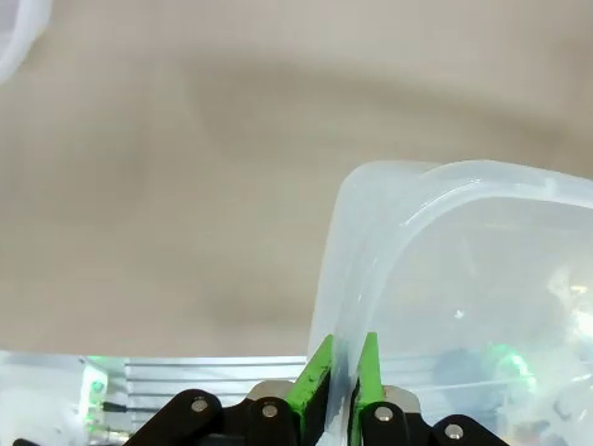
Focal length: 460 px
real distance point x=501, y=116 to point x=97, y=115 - 336 mm.
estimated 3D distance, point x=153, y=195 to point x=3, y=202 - 129 mm.
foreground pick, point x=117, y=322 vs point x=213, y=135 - Point x=213, y=135.
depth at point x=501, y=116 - 376 mm.
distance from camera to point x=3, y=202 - 319 mm.
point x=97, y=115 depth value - 310 mm.
